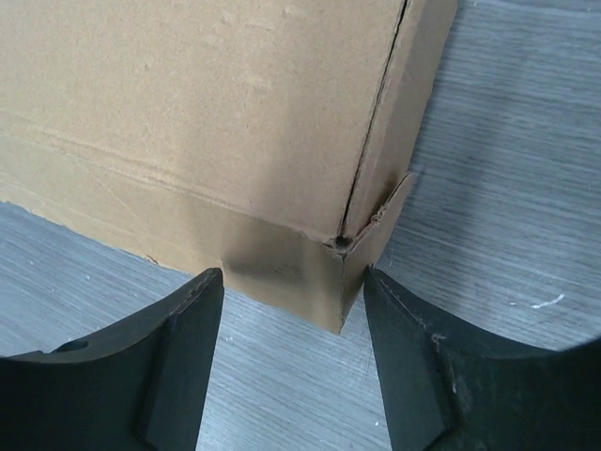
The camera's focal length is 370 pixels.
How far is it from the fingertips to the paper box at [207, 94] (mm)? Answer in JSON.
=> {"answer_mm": 74}
